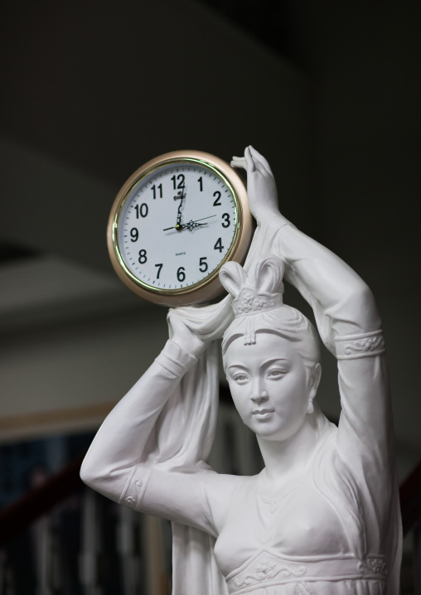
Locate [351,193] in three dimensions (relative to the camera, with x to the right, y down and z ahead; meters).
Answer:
(1.03, -0.76, 6.94)

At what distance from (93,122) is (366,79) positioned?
7.24 ft

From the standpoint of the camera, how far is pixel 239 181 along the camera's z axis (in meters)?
3.06

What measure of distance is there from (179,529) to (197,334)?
2.11 ft

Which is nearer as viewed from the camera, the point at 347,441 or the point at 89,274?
the point at 347,441

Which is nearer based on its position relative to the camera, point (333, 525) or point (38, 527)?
point (333, 525)

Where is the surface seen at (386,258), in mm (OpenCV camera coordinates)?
(1240, -271, 6707)

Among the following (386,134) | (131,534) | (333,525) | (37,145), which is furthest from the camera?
(386,134)

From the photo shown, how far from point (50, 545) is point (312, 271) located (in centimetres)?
249

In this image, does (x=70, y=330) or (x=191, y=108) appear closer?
(x=191, y=108)

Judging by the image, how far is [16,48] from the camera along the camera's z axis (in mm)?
5746

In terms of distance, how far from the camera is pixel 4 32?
19.0 feet

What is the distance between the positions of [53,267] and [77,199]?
1916mm

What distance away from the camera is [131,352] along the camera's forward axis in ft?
23.7

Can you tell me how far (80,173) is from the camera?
5773 millimetres

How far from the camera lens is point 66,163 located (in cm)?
570

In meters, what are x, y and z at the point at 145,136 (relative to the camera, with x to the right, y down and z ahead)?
(-0.42, -1.04, 6.14)

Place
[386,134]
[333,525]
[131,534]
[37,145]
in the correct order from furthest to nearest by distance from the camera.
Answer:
[386,134]
[37,145]
[131,534]
[333,525]

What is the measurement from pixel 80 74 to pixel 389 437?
381 centimetres

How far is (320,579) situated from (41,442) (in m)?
4.94

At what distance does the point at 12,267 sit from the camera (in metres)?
8.06

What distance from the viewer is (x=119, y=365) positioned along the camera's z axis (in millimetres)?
7238

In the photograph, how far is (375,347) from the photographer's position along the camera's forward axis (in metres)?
2.69
